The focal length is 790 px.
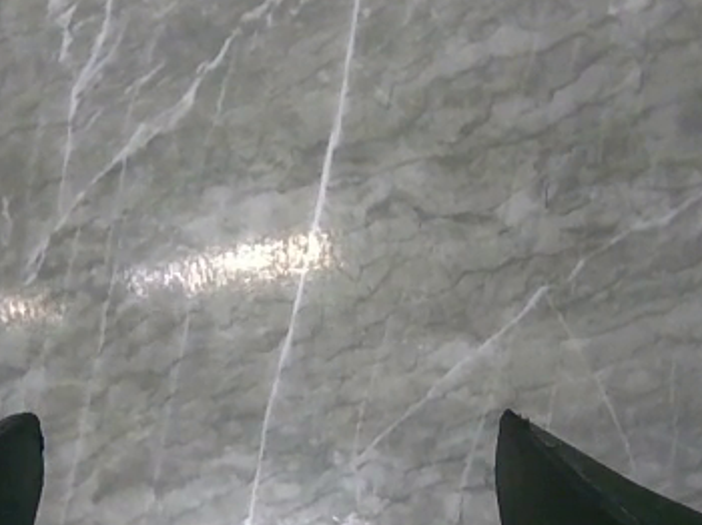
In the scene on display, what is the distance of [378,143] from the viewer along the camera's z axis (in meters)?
0.288

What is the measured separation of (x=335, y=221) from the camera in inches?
11.38

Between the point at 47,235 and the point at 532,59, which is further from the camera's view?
the point at 47,235

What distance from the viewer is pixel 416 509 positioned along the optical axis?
0.278 metres

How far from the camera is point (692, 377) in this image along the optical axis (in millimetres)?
265

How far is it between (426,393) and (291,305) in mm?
58

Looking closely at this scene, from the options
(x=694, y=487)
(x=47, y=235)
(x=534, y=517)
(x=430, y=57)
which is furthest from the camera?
(x=47, y=235)

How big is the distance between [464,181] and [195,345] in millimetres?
116

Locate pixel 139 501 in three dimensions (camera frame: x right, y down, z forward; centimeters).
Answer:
(-8.3, 9.4, 29.8)

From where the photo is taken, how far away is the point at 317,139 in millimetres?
292

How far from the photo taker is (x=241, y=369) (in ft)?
0.961

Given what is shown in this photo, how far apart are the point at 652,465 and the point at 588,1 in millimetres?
157

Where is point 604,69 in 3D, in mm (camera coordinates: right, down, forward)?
(84, -64, 275)

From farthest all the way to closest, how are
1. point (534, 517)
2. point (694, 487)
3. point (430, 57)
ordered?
point (430, 57) → point (694, 487) → point (534, 517)

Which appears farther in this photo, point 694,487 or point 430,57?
point 430,57

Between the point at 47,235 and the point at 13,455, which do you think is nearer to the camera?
the point at 13,455

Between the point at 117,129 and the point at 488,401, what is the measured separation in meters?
0.174

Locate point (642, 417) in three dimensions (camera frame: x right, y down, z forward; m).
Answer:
(0.097, 0.052, 0.267)

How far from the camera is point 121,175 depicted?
1.003ft

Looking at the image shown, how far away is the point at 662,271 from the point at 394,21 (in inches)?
4.97

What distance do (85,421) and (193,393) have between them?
1.90 inches

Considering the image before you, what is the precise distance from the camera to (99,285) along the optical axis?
30.5cm

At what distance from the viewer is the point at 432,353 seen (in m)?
0.280
